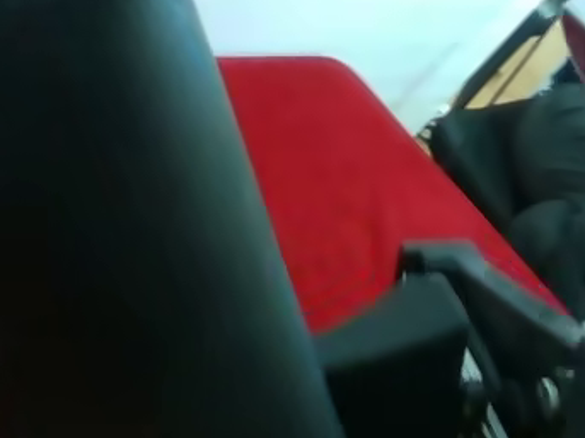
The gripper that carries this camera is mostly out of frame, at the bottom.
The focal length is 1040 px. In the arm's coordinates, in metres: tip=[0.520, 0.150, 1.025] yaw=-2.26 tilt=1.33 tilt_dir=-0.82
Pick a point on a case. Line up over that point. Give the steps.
Case: pixel (91, 266)
Where the gripper would land: below the image
Error right in the image ≈ -0.020 m
Error up in the image ≈ 0.003 m
Image right, in the arm's axes = (cos(yaw), sin(yaw)) = (cos(-2.26), sin(-2.26)) = (-0.636, -0.772)
Image up, in the arm's axes = (-sin(yaw), cos(yaw)) = (0.772, -0.636)
Move = error right × image right + error up × image up = -0.020 × (-0.636, -0.772) + 0.003 × (0.772, -0.636) = (0.015, 0.014) m
Target = tip + move = (0.520, 0.150) + (0.015, 0.014) = (0.535, 0.164) m
Length of the move = √(0.015² + 0.014²) = 0.021 m
Lined up before the move (within 0.02 m)? 0.021 ≥ 0.02, so no
